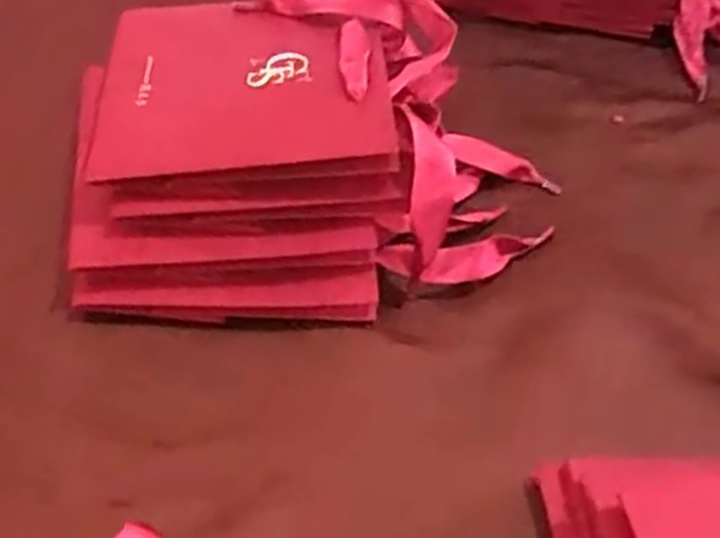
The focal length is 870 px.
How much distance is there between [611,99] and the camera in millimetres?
540

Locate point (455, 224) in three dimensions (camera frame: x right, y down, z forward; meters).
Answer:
(0.047, -0.023, 0.443)

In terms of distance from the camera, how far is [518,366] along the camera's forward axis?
0.415m

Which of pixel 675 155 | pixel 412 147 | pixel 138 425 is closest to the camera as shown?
pixel 138 425

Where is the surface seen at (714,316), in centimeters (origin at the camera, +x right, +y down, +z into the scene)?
(17.4, 2.3, 44.8)

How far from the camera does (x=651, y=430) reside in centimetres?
40.3

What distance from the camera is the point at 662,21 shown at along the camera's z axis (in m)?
0.570

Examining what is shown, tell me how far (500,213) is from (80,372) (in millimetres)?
228

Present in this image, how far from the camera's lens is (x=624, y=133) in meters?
0.525

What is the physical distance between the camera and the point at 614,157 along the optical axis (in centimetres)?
51.0

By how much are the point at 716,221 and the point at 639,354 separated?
0.351 feet

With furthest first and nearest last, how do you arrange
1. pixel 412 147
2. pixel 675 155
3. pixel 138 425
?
pixel 675 155, pixel 412 147, pixel 138 425

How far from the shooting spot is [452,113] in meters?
0.469

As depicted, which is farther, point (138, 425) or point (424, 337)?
point (424, 337)

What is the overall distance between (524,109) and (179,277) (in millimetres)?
235

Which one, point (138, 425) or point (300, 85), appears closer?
point (138, 425)

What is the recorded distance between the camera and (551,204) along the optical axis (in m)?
0.475

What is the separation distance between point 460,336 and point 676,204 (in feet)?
0.528

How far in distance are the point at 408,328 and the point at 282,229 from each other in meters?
0.077

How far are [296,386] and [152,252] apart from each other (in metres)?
0.089

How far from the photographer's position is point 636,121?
533 millimetres

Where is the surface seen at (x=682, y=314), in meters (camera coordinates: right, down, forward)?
(0.158, 0.022, 0.446)

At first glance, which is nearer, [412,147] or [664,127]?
[412,147]
